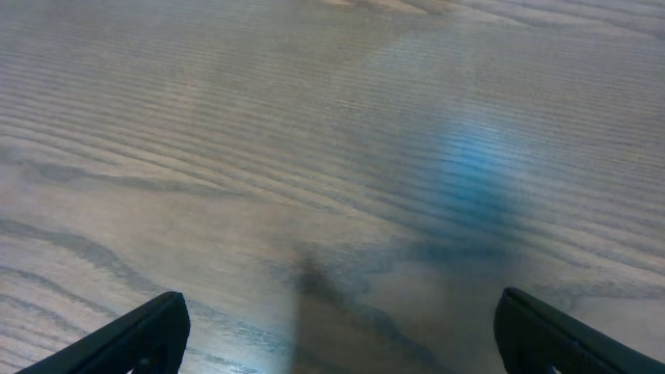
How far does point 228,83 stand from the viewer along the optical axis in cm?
24.3

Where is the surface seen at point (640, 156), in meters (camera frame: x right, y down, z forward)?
(0.180, -0.019, 0.196)

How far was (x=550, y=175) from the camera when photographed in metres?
0.195

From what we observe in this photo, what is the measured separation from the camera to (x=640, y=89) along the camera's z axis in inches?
8.55

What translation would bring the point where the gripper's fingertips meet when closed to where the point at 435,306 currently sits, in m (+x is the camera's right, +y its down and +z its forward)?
(0.051, 0.026, 0.072)

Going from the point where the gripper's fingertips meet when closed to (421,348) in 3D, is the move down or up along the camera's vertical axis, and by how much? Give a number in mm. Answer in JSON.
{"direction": "down", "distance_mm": 43}

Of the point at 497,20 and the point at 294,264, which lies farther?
the point at 497,20

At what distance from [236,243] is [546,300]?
163 millimetres

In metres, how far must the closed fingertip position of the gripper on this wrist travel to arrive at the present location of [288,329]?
0.084

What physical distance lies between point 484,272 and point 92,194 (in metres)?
0.235

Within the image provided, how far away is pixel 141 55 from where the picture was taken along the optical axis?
26.2 centimetres

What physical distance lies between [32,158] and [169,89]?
0.326ft

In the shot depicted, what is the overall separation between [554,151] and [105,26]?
354 millimetres

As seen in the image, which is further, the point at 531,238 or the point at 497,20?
the point at 497,20

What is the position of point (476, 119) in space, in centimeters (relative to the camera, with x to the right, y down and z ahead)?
(9.0, -4.4, 21.5)

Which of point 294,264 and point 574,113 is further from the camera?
point 574,113

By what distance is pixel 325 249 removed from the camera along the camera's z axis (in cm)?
18.4

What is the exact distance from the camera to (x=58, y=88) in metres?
0.252

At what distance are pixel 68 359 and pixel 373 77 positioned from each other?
21.9 centimetres

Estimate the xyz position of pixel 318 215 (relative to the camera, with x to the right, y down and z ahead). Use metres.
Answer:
(-0.009, 0.016, 0.193)

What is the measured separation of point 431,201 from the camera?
0.632 feet

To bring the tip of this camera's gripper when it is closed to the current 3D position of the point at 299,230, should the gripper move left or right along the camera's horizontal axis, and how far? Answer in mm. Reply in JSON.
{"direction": "left", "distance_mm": 19}

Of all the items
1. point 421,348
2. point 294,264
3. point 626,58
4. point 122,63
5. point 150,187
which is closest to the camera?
point 421,348

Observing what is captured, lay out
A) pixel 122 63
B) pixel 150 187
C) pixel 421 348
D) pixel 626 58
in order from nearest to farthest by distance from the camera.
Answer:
pixel 421 348 → pixel 150 187 → pixel 626 58 → pixel 122 63

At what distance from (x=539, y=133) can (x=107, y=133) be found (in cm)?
28.4

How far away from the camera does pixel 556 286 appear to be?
0.551ft

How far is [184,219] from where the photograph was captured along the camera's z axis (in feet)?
0.648
